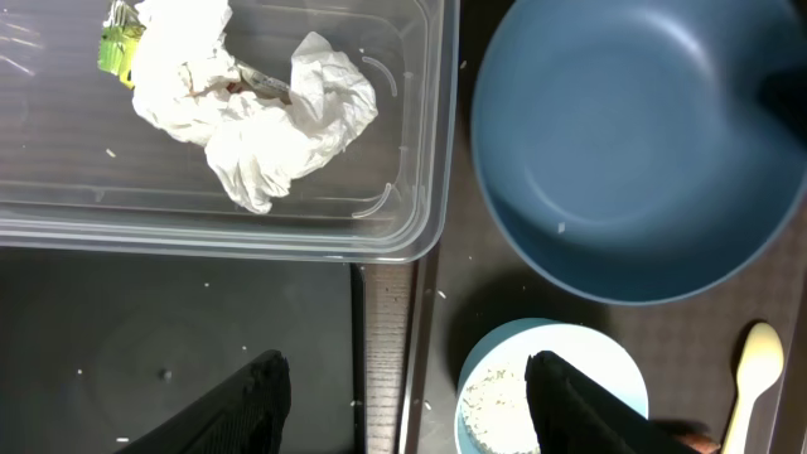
Is the target, the white tissue at (x=270, y=140), left or right of where the fingers are?
left
What's the vertical misalignment between the gripper heading and the white tissue at (x=270, y=140), seen in the wrist cam (inches)?
1 in up
find the forward offset of the white tissue at (x=270, y=140) from the fingertips along the approach axis
Report lengths in inches.
5 in
